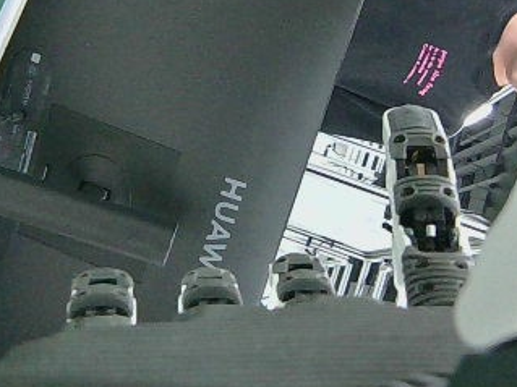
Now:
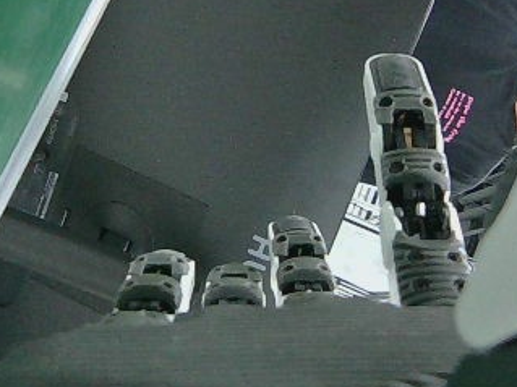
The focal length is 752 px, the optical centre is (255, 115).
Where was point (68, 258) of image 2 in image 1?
[49, 206]
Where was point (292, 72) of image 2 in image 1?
[253, 18]
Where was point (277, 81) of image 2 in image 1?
[239, 29]
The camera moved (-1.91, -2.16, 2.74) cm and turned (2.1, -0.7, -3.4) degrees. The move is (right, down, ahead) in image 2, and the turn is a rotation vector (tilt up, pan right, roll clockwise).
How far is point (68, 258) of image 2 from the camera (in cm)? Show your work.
Same point in image 1: (49, 206)
Lens distortion: small
Without the rotation = (49, 206) rotated by (-2.1, 0.7, 3.4) degrees = (52, 222)
Shift in y = 222 − 258 = -36 px
Pixels from centre = 222 − 115 = 107 px
Depth = (focal length × move down − pixels from centre × move ahead) / shift = (752 × (-2.16) − 107 × 2.74) / (-36) = (-1624.32 − 293.18) / (-36) = -1917.5 / (-36) = 53.3 cm
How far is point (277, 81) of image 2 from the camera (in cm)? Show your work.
Same point in image 1: (239, 29)
Lens distortion: small
Without the rotation = (239, 29) rotated by (-2.1, 0.7, 3.4) degrees = (253, 56)
Shift in y = 56 − 81 = -25 px
Pixels from centre = 56 − 115 = -59 px
Depth = (focal length × move down − pixels from centre × move ahead) / shift = (752 × (-2.16) − (-59) × 2.74) / (-25) = (-1624.32 − (-161.66)) / (-25) = -1462.66 / (-25) = 58.5 cm
